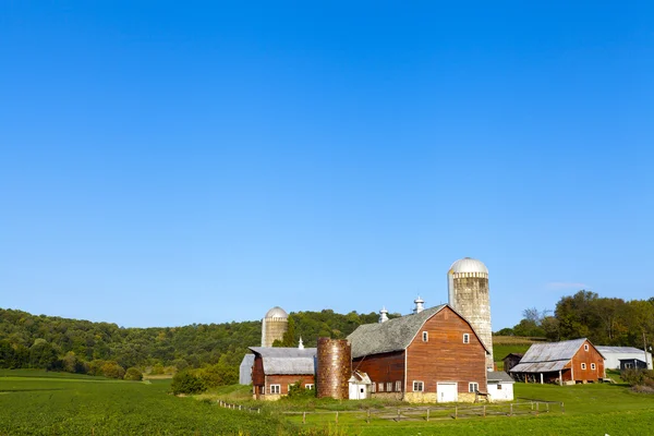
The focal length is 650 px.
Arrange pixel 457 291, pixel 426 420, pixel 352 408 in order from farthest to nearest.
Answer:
pixel 457 291, pixel 352 408, pixel 426 420

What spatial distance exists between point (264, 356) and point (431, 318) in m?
16.1

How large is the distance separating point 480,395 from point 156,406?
25.6 m

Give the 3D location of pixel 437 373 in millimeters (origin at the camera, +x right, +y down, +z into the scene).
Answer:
(8853, 12429, 52125)

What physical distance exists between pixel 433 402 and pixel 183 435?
2793 centimetres

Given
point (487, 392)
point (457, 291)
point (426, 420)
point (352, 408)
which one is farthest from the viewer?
point (457, 291)

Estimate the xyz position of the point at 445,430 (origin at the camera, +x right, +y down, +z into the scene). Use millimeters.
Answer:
(5787, 10374, 31875)

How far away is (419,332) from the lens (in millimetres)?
52156

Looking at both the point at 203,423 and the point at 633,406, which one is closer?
the point at 203,423

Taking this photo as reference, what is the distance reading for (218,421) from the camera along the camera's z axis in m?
31.8

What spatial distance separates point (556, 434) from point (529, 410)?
1227 cm

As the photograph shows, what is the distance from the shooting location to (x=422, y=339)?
171 feet

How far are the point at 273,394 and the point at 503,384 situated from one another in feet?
64.9

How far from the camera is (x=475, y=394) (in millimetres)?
53031

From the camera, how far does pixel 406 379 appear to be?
50656mm

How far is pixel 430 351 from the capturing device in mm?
52281

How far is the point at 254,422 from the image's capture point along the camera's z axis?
31.2m

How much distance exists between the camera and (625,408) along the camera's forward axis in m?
43.8

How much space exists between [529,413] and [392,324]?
20176mm

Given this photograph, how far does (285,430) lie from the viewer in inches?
1128

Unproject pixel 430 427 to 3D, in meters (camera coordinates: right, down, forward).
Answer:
(5.13, 10.45, 32.44)

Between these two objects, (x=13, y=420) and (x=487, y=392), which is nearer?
(x=13, y=420)

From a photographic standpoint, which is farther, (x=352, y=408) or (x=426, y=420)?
(x=352, y=408)
